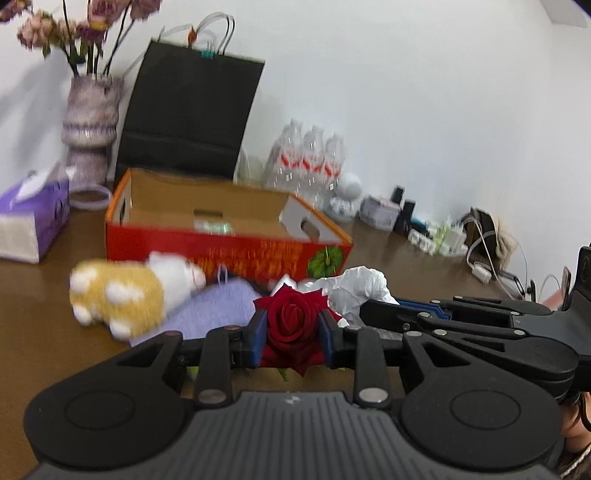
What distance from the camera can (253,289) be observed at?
31.0 cm

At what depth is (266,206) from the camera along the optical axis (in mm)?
555

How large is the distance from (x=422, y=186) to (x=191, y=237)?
88.8cm

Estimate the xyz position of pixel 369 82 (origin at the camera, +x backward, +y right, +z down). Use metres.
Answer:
(-0.664, 0.215, -0.472)

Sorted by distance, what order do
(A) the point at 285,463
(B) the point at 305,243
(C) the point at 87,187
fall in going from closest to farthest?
1. (A) the point at 285,463
2. (B) the point at 305,243
3. (C) the point at 87,187

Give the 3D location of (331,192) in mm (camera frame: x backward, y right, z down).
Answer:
(-757, 105, -156)

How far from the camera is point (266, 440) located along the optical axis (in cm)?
4.5

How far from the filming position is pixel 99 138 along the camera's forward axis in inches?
16.31

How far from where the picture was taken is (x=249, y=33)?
19.83 inches

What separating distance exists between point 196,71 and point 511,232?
150.8 centimetres

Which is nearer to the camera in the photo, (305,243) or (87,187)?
(305,243)

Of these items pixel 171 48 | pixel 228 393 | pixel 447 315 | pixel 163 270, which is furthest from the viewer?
pixel 171 48

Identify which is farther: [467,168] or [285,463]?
[467,168]

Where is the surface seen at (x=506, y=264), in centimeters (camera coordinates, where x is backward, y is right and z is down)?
(-100.0, 97.8, 7.4)

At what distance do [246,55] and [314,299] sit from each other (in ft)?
2.063

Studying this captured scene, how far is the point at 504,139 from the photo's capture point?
38.36 inches

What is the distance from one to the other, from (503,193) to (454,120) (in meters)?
0.640

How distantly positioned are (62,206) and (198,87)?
1.103ft

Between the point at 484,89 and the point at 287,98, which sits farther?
the point at 484,89

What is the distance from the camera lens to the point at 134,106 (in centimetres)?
41.3

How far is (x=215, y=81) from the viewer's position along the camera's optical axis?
459 mm

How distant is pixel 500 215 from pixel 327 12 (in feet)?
4.187

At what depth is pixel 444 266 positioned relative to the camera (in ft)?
2.278
